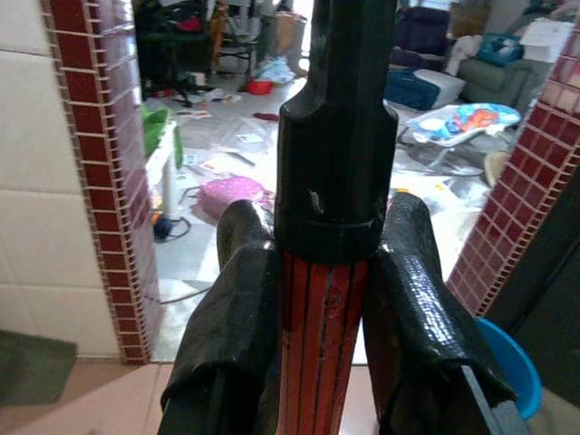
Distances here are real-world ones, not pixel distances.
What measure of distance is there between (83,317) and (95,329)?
0.043 meters

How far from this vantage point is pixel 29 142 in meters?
0.601

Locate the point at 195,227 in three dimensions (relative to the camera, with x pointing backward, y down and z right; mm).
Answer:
(-1442, 40, -381)

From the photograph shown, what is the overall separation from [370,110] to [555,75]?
951 mm

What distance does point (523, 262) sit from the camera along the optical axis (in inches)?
34.97

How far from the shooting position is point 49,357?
87.6 centimetres

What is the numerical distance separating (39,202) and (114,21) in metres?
0.347

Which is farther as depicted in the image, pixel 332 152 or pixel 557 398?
pixel 557 398

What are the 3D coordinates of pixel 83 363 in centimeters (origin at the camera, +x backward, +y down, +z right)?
(-92.3, 36.9, -52.4)

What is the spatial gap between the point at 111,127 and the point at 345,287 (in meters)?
0.621

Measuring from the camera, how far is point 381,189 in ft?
0.230

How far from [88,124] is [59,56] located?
0.102 metres

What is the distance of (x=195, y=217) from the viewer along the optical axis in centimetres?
149.3

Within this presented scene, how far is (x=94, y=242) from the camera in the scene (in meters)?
0.723

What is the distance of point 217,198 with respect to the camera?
1.430m

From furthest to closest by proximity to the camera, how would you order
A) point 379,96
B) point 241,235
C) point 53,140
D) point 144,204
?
point 144,204 → point 53,140 → point 241,235 → point 379,96

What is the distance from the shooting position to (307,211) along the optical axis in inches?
2.74

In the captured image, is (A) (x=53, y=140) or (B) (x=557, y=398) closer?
(A) (x=53, y=140)

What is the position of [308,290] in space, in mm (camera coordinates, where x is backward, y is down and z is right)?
(-77, 15, 3)

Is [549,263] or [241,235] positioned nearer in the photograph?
[241,235]

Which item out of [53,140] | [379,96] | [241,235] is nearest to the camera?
[379,96]

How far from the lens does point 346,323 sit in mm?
82

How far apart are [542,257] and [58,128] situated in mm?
1040
